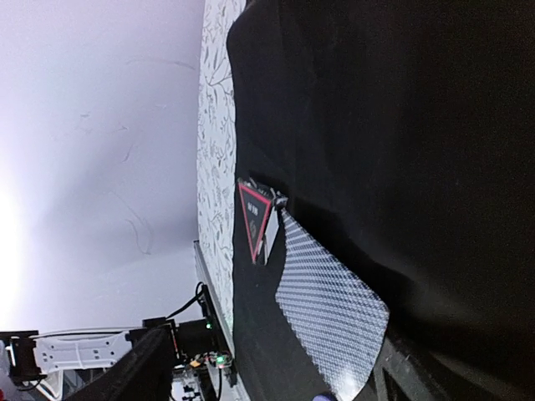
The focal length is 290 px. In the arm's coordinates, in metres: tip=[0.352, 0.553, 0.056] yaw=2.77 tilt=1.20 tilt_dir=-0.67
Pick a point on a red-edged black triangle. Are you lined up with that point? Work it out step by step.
Red-edged black triangle: pixel (257, 205)
Spot straight below the gripper: (338, 324)
Gap right in the picture ≈ -0.095 m
Gap up in the picture ≈ 0.034 m
Picture right, in the arm's axes = (cos(yaw), sin(yaw)) = (cos(2.77), sin(2.77)) = (-0.932, 0.363)
Picture up, in the arm's axes = (-sin(yaw), cos(yaw)) = (-0.363, -0.932)
Move = gap right × picture right + gap up × picture up = -0.095 × (-0.932, 0.363) + 0.034 × (-0.363, -0.932) = (0.076, -0.066) m
Goal = tip + move = (0.352, 0.553) + (0.076, -0.066) = (0.428, 0.487) m
Length of the move = √(0.076² + (-0.066)²) = 0.101 m
Lined up (within 0.02 m)? 0.101 ≥ 0.02, so no
